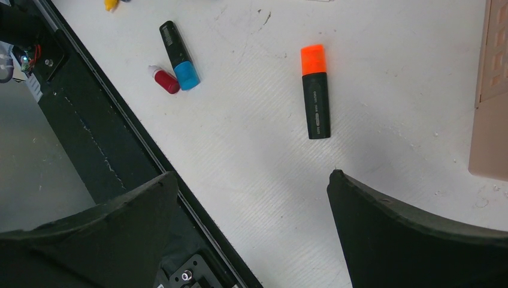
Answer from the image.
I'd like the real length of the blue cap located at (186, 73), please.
37 mm
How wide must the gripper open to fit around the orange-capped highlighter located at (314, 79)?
26 mm
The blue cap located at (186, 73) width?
26 mm
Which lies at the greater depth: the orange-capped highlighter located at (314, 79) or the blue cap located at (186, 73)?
The blue cap
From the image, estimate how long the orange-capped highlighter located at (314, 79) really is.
105 mm
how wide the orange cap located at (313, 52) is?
26 mm
